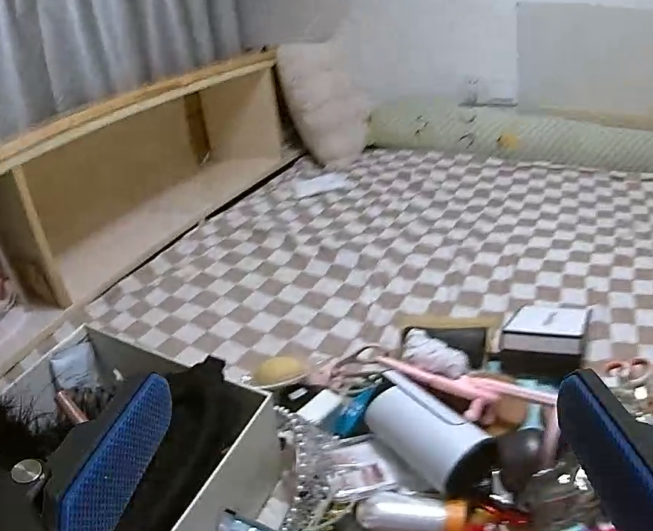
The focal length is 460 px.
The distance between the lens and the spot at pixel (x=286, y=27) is 131 cm.
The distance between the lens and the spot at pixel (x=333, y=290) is 71 cm.
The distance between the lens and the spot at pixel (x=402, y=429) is 39 cm.
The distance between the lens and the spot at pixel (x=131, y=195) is 104 cm.
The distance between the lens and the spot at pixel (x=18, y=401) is 39 cm.
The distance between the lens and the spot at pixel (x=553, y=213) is 82 cm.
